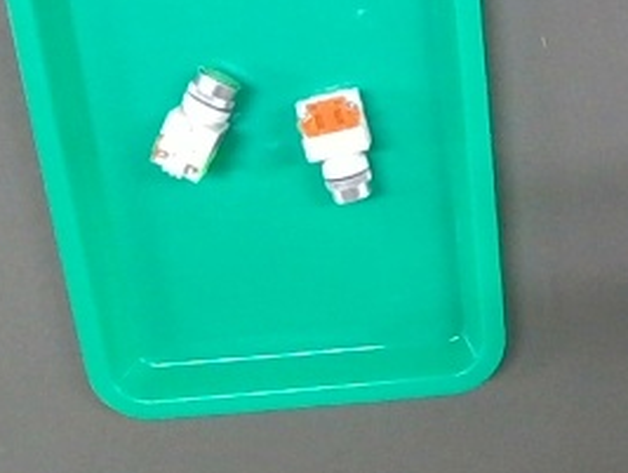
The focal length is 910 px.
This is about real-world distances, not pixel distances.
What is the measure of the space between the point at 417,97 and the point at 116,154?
0.188 metres

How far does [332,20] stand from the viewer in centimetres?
53.9

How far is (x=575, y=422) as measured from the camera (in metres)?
0.600

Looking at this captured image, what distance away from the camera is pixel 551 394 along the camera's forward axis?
0.595 m

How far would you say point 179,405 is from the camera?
602 mm

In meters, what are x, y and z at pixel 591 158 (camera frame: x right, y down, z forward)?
(0.171, -0.048, 0.545)

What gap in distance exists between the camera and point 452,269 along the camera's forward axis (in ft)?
1.886

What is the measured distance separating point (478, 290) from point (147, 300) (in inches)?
8.41

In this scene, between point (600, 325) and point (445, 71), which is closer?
point (445, 71)

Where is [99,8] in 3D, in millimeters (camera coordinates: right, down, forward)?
(-124, -135, 554)

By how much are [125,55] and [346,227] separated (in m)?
0.168

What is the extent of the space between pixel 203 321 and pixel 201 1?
0.203 metres

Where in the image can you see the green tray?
(266, 290)

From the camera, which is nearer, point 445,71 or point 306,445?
point 445,71

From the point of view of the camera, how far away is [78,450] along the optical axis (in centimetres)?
64.7

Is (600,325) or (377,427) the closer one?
(600,325)

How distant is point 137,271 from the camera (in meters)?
0.601

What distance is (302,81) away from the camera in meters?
0.552
